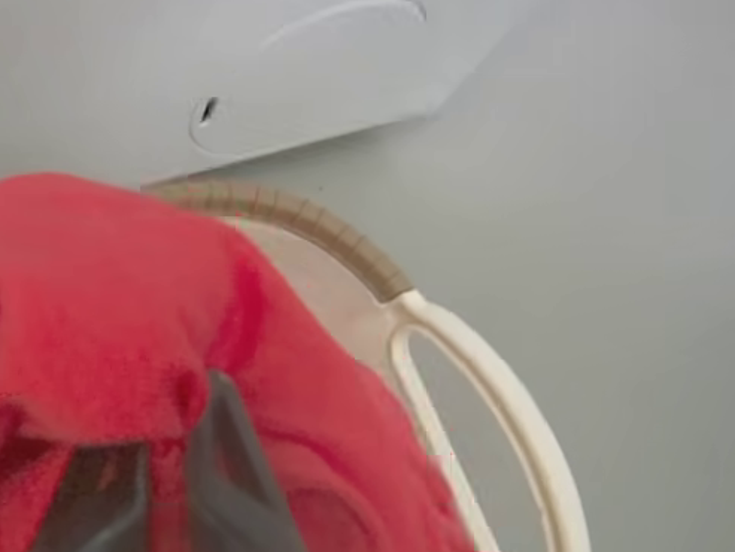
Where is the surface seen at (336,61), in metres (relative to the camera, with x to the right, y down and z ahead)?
(-0.015, -0.093, 0.340)

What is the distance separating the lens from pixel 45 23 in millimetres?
229

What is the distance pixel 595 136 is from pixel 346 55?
0.758ft

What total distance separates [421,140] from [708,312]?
0.197 m

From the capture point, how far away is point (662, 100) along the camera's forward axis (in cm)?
54.8

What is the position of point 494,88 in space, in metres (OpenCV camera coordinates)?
(0.074, -0.115, 0.505)

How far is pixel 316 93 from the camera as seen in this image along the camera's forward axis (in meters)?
0.357

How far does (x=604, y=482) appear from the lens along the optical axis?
1.386ft

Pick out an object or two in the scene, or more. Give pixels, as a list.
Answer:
- clothes (69,312)

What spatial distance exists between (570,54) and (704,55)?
103 millimetres

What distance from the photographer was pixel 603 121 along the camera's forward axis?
1.718ft

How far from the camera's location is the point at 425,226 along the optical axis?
446 mm

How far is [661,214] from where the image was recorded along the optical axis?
1.669ft

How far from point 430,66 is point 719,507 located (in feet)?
0.933

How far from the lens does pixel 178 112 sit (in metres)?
0.313
